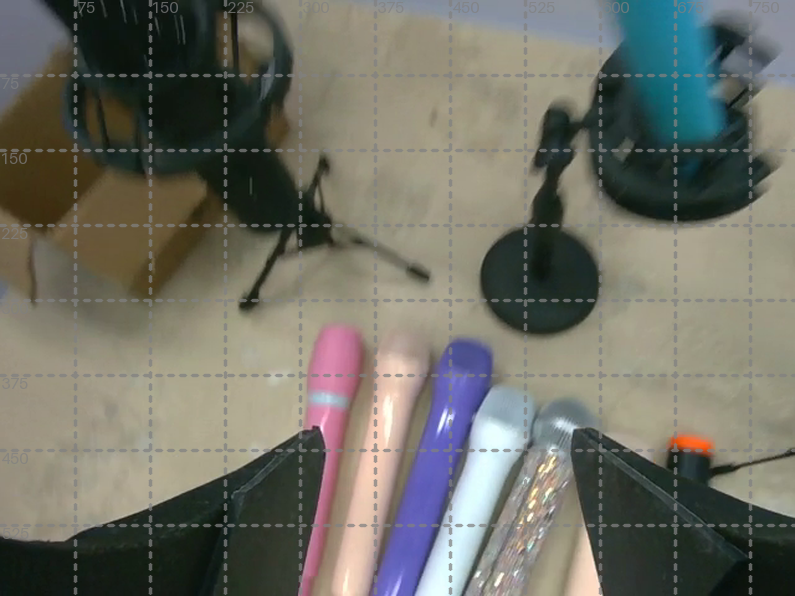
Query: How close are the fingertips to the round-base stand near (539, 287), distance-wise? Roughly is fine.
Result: Approximately 0.35 m
